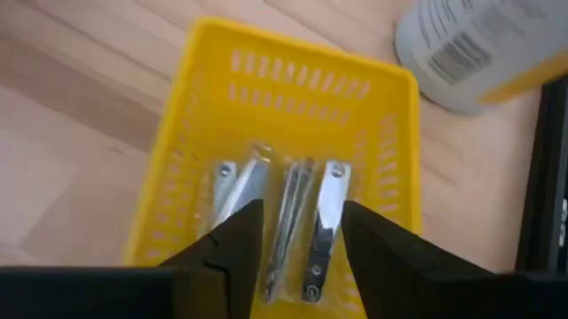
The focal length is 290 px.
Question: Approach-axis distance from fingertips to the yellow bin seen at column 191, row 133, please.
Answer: 3.9 cm

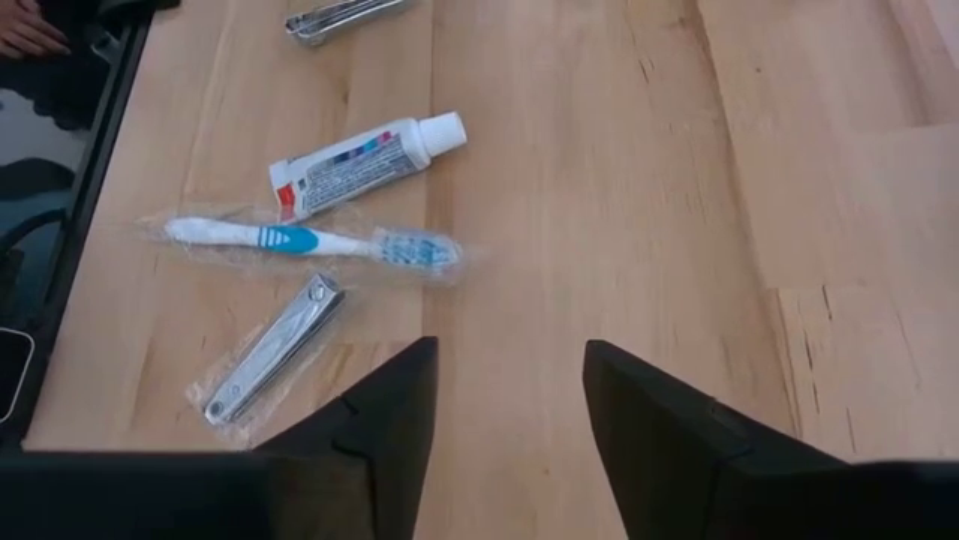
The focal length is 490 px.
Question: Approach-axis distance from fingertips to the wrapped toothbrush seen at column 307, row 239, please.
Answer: 12.1 cm

